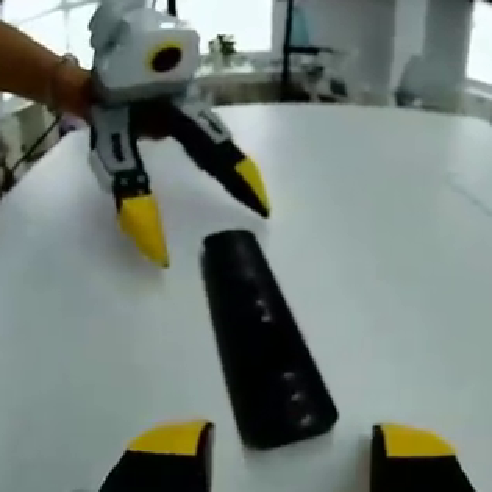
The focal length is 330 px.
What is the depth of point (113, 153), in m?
0.20
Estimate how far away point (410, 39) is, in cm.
295.9
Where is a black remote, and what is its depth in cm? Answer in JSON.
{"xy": [280, 400], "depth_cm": 12.9}
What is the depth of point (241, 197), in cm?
25.8
